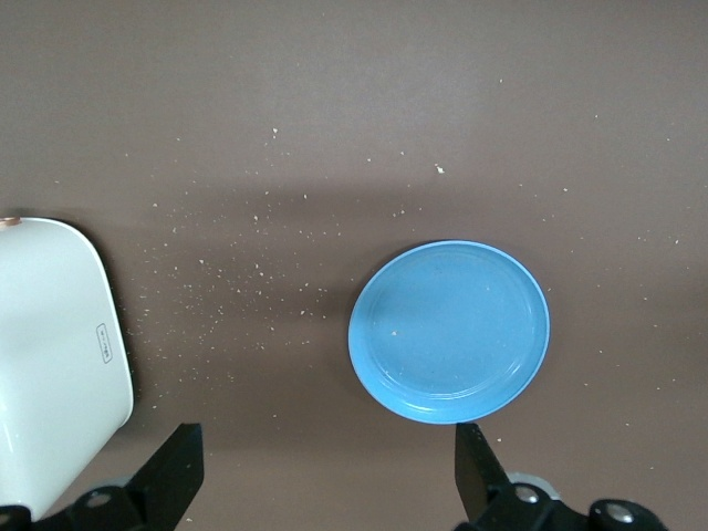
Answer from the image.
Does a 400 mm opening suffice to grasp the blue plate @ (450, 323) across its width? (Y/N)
Y

